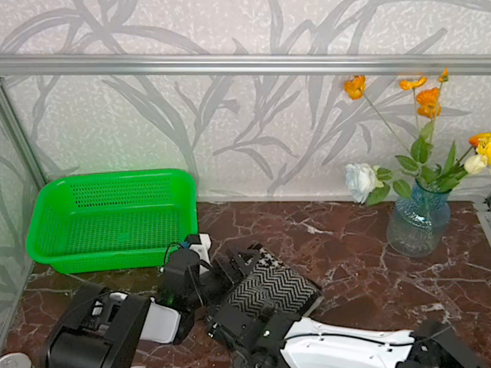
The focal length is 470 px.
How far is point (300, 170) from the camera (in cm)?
121.5
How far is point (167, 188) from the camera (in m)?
1.193
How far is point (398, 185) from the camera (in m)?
0.930
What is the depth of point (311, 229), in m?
1.175
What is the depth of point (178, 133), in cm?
112.2
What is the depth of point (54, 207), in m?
1.142
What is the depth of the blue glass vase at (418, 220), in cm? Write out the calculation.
True size ≈ 13.1 cm
Edges: (388, 213), (448, 227)
Size in pixels = √((448 − 388)² + (227 − 213)²) = 62 px
Distance = focal length × true size / size in pixels = 470 × 13.1 / 62 = 99.3 cm
